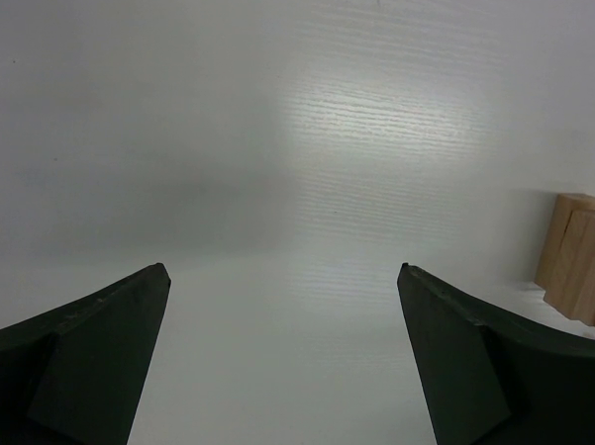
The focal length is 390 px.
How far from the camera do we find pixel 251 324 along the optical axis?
0.924ft

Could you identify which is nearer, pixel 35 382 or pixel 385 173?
pixel 35 382

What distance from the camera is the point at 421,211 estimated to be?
271mm

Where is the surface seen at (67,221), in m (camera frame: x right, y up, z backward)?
(-0.141, 0.001, -0.236)

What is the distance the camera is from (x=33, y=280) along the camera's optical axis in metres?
0.245

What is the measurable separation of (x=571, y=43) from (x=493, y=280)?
172 millimetres

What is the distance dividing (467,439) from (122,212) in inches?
8.59

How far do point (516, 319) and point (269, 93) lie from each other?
0.184m

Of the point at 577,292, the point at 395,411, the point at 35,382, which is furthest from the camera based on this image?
the point at 395,411

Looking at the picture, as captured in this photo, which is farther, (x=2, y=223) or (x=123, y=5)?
(x=2, y=223)

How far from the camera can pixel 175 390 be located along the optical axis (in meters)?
0.291

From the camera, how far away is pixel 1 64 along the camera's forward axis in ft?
0.668

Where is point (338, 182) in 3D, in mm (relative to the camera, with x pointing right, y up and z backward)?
(27, 26, -255)

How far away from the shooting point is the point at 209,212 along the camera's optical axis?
0.248 metres

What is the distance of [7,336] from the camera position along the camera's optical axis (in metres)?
0.081

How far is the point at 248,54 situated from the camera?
0.220 meters

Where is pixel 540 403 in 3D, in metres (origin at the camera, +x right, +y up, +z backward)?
(0.040, -0.030, -0.064)

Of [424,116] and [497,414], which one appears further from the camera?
[424,116]

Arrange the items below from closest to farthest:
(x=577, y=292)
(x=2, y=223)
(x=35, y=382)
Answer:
(x=35, y=382) < (x=2, y=223) < (x=577, y=292)

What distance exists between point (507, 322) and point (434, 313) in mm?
28

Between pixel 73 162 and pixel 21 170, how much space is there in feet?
0.097

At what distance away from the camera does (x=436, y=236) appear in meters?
0.281

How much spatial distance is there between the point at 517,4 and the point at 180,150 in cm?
22.2
